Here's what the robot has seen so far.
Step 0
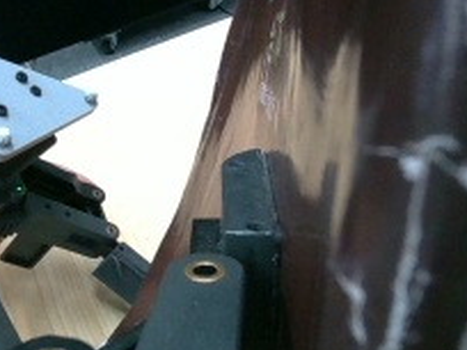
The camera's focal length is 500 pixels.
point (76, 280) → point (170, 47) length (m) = 0.242
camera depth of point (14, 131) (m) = 0.179
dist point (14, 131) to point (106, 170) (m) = 0.165
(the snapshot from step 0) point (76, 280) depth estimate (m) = 0.285
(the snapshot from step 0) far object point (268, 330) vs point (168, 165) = point (168, 165)
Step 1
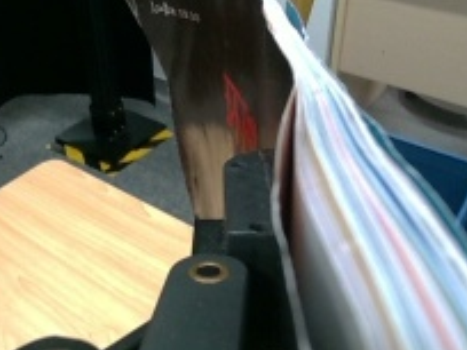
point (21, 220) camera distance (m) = 0.652
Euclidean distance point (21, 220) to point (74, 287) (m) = 0.145
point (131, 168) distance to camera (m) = 1.745
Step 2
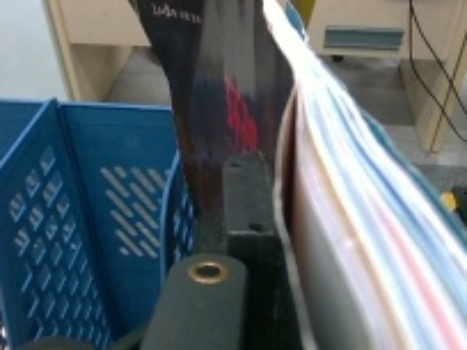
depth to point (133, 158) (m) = 0.304
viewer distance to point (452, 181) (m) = 1.483
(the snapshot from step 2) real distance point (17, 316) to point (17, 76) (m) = 1.503
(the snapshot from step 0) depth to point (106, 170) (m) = 0.343
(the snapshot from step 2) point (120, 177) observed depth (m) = 0.316
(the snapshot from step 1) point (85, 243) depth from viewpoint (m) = 0.620
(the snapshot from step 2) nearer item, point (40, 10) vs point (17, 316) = point (17, 316)
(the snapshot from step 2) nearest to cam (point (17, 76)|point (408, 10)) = point (408, 10)
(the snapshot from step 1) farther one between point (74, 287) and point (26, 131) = point (26, 131)
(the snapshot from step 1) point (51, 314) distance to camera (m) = 0.538
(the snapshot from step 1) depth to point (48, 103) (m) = 2.077
